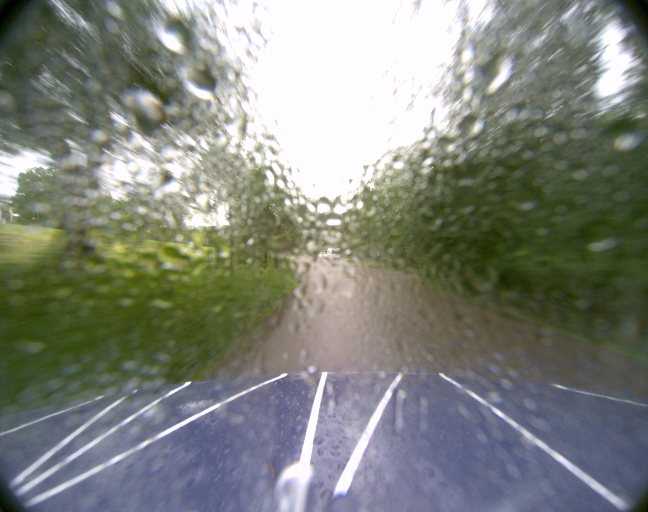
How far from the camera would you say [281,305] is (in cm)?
891

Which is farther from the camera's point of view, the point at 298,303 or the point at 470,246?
the point at 298,303

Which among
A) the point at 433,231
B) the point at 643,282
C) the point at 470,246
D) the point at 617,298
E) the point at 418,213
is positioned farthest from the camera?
the point at 418,213

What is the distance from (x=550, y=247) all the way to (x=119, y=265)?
521 inches

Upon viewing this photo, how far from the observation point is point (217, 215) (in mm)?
9411

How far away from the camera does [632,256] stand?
10.8 feet

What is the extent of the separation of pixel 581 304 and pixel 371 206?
60.4ft

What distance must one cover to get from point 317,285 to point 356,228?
15199mm

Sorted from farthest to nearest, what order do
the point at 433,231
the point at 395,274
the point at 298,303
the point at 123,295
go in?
1. the point at 395,274
2. the point at 298,303
3. the point at 433,231
4. the point at 123,295

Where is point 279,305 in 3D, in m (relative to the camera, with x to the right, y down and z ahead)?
(-1.81, 1.86, 9.00)

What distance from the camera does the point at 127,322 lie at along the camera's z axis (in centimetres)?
401

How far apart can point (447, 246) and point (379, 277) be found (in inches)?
306

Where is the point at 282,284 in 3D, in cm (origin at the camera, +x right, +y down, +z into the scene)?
(-223, 135, 1188)

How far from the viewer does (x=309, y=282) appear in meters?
13.9

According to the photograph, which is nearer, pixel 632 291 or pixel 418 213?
pixel 632 291

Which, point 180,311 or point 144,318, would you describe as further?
point 180,311

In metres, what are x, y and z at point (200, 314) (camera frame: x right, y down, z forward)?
(-2.88, 1.28, 5.24)

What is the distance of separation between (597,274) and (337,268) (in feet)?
67.2

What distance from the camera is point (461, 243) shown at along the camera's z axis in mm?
6220

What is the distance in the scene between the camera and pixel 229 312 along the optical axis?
19.5 feet

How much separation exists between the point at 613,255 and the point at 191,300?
821 cm

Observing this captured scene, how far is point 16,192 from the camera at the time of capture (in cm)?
435

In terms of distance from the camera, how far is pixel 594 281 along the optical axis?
130 inches
